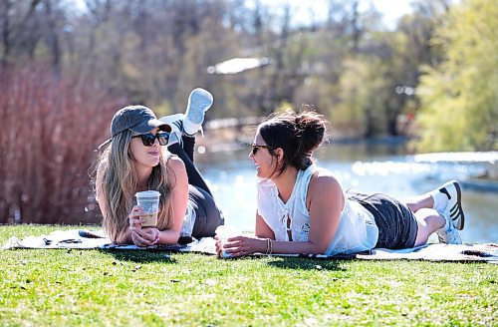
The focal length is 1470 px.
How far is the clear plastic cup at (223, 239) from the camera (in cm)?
916.0
